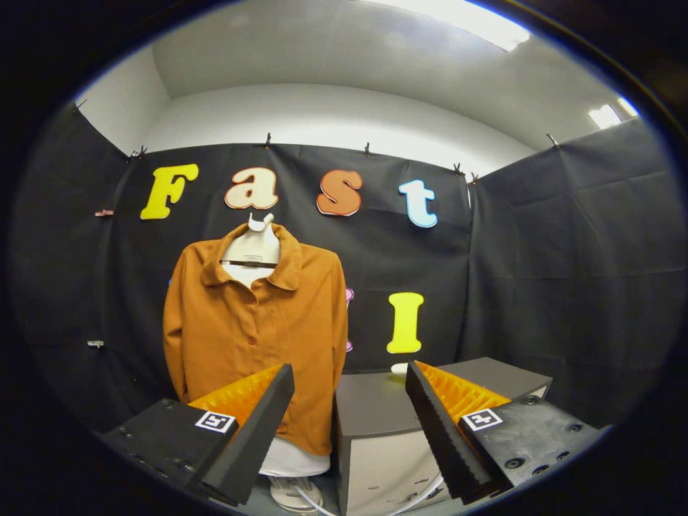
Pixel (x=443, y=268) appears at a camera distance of 1046 mm.
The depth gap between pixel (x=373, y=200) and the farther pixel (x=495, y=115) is 365 mm.
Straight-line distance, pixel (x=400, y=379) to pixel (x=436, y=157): 1292 mm.
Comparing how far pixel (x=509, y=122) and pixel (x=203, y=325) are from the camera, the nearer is pixel (x=203, y=325).
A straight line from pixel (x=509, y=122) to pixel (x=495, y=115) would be 193 mm long.
